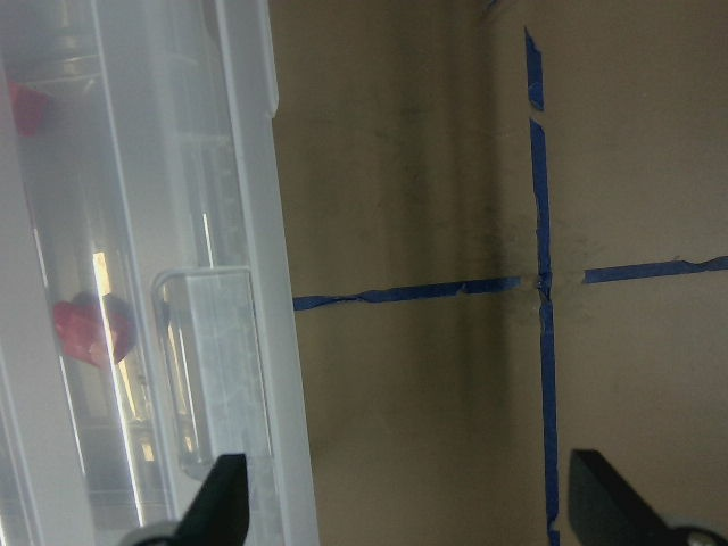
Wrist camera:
* **depth to the spot at <601, 505>:** 125 mm
* **the spot at <296, 206> depth value:** 372 mm
* **distance between the spot at <668, 21> and the spot at <651, 344>:** 224 mm
